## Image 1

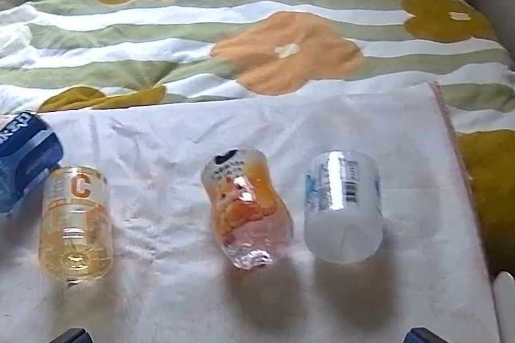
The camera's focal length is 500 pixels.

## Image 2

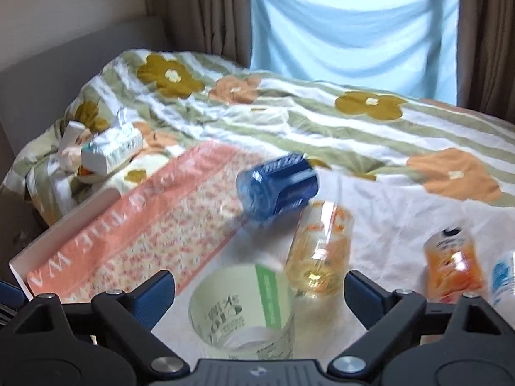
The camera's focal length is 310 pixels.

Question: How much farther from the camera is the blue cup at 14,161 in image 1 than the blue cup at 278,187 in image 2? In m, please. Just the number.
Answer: 0.061

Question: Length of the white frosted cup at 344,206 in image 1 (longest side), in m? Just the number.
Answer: 0.089

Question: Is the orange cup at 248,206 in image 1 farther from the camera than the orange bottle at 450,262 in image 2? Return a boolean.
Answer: True

